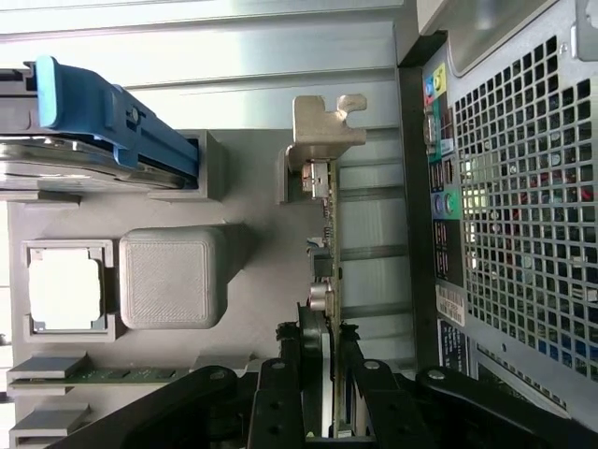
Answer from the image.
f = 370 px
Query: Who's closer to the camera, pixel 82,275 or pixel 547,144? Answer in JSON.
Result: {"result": "pixel 547,144"}
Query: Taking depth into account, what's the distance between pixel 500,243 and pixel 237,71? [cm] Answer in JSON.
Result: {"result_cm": 19.0}
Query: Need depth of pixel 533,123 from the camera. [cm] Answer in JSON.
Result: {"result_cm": 13.3}
